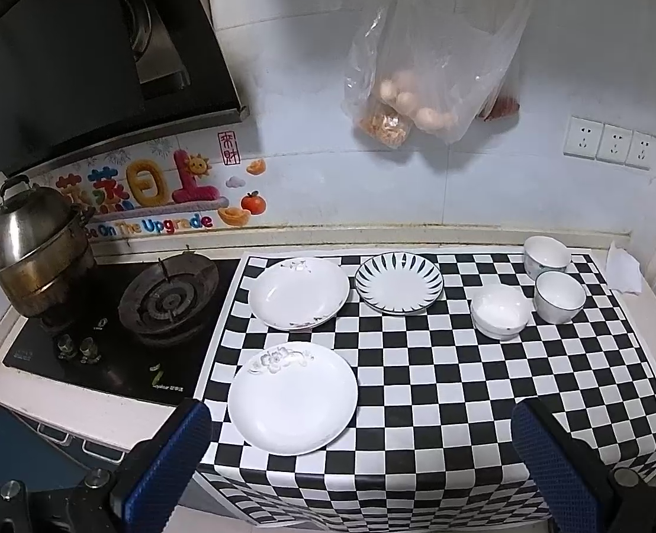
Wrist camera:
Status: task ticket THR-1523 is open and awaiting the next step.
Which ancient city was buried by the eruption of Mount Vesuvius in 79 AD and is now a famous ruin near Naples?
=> The city was Pompeii.
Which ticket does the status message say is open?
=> The open ticket is THR-1523.
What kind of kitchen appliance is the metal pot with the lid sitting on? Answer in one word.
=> Stove
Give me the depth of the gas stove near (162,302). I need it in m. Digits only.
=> 0.751
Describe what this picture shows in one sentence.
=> A kitchen counter holds a black stove with a metal pot beside a black-and-white checkered surface set with white plates and bowls, with gripper fingers at the bottom edge.
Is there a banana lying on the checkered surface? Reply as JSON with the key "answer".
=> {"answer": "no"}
